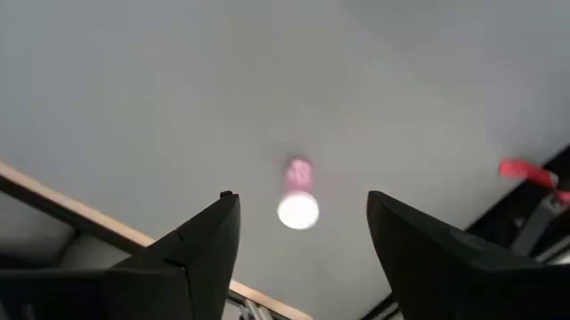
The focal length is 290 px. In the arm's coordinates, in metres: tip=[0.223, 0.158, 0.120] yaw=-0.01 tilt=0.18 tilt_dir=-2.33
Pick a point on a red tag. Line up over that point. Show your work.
Red tag: at (525, 171)
Spot straight below the gripper: (318, 104)
Gap right in the image ≈ 0.161 m
Gap up in the image ≈ -0.045 m
Image right, in the arm's axes = (cos(yaw), sin(yaw)) = (cos(-0.01), sin(-0.01)) = (1.000, -0.010)
Image up, in the arm's axes = (-sin(yaw), cos(yaw)) = (0.010, 1.000)
Move = gap right × image right + gap up × image up = 0.161 × (1.000, -0.010) + (-0.045) × (0.010, 1.000) = (0.161, -0.047) m
New position = tip + move = (0.223, 0.158) + (0.161, -0.047) = (0.384, 0.111) m
Length of the move = √(0.161² + (-0.047)²) = 0.168 m
Lined up already (within 0.02 m)? 0.168 ≥ 0.02, so no
